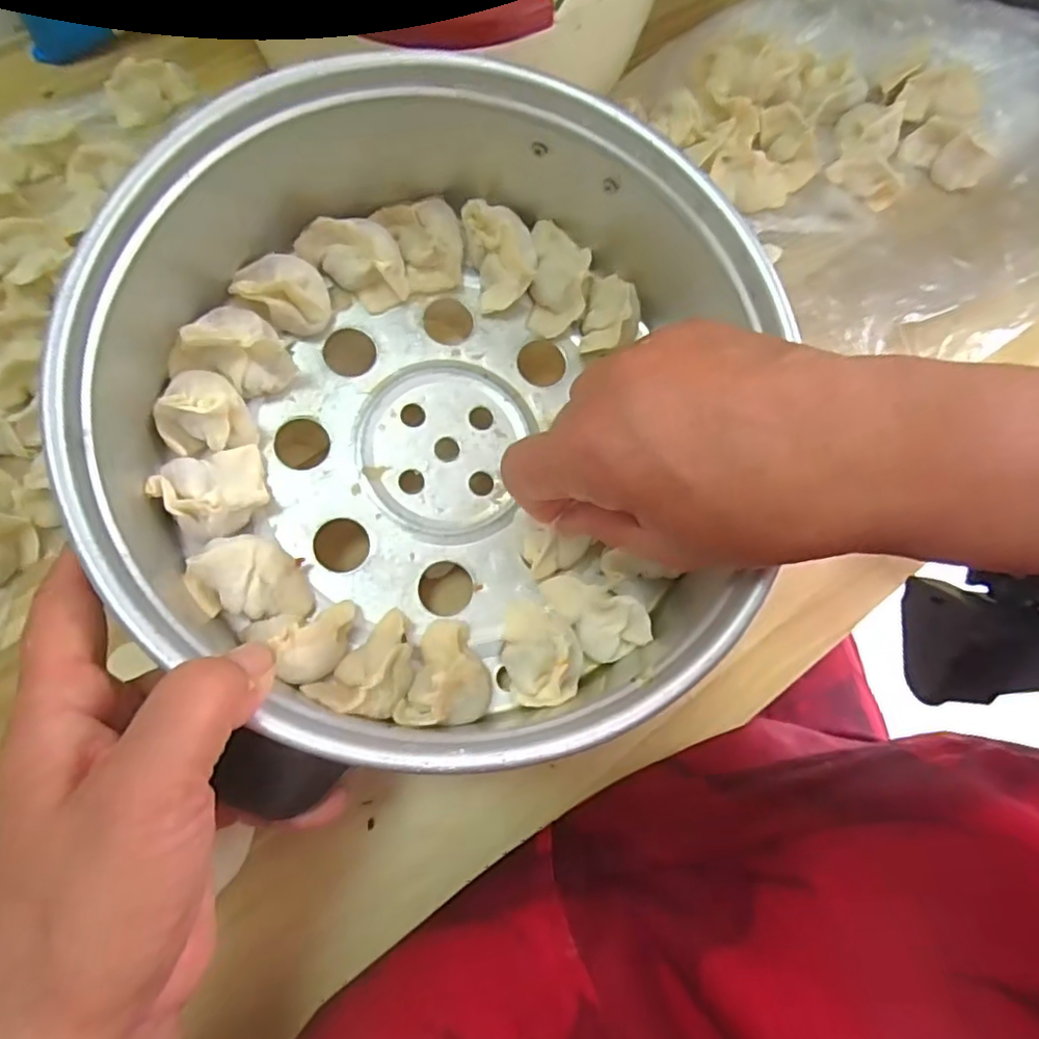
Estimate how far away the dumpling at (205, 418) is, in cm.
28.0
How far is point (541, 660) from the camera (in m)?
0.267
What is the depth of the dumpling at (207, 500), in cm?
27.5
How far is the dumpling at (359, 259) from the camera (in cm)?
30.8
